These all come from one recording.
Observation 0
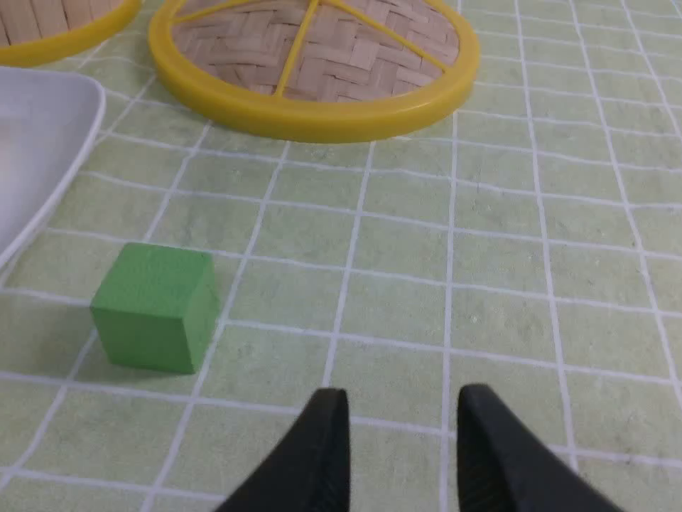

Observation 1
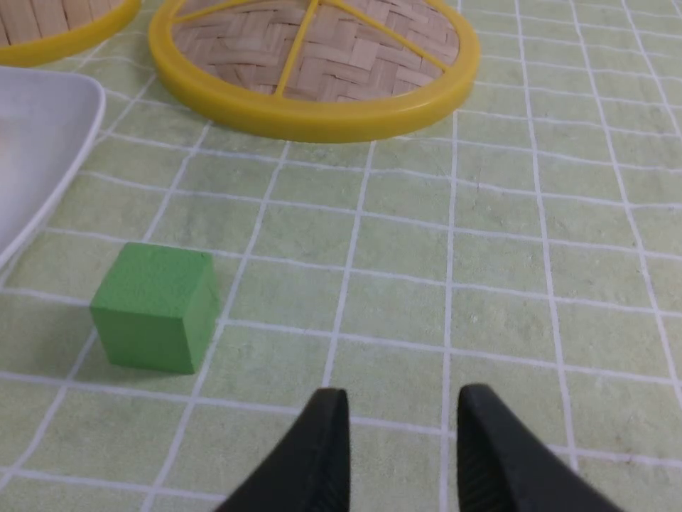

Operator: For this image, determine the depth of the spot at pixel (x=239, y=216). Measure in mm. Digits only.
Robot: 324
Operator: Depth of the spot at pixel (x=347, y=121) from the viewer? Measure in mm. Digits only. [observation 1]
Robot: 370
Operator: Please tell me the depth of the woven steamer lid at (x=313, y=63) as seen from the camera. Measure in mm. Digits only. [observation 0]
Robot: 393
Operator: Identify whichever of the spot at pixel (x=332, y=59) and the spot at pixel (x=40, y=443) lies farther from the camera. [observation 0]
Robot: spot at pixel (x=332, y=59)
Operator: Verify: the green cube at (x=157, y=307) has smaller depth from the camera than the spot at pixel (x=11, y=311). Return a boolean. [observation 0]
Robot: True
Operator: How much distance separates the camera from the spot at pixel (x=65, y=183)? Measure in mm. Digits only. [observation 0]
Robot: 306
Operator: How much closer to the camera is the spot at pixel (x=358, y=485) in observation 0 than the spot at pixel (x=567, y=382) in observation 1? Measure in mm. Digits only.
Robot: 35
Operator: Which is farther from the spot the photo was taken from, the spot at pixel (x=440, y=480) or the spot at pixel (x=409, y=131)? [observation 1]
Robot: spot at pixel (x=409, y=131)
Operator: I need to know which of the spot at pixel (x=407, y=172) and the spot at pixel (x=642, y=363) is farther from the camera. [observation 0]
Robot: spot at pixel (x=407, y=172)
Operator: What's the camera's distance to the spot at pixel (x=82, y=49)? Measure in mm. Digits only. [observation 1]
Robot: 435
